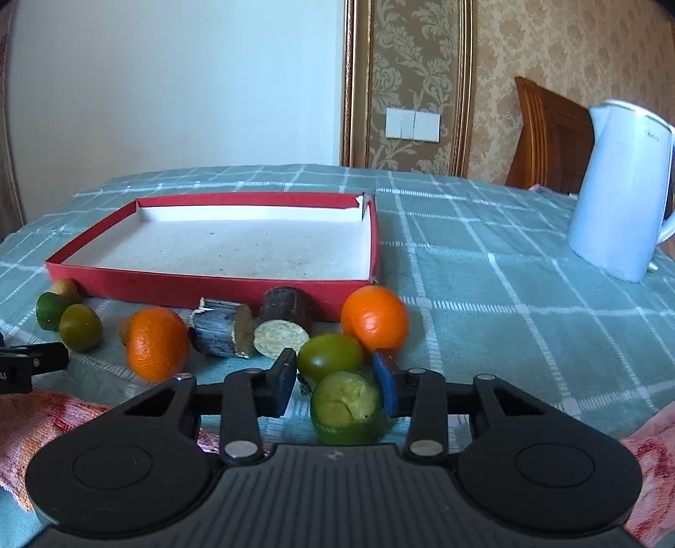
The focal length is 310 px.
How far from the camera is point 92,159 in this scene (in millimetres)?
750

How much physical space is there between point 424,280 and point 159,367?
0.215m

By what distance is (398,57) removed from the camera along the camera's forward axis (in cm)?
70.7

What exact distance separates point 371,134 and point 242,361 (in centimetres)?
80.1

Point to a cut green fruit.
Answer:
[348,407]

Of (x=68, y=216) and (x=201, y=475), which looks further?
(x=68, y=216)

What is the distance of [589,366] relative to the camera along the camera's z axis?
0.560ft

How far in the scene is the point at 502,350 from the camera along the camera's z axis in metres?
0.191

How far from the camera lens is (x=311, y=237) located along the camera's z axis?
0.325 m

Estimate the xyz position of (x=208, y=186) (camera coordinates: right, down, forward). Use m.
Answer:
(-0.225, -0.168, 0.515)

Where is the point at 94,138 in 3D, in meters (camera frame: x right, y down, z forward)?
(-0.775, -0.459, 0.717)

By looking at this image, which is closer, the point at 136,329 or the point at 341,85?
the point at 136,329

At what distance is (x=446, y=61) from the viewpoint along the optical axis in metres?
0.728

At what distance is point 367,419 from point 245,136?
2.995 feet

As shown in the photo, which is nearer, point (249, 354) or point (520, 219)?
point (249, 354)

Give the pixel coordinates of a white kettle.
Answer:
(620,189)

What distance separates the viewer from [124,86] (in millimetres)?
663

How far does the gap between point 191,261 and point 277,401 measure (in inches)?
9.06

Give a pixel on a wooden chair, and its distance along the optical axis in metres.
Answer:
(549, 135), 0.827 metres

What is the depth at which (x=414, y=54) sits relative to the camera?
706 millimetres
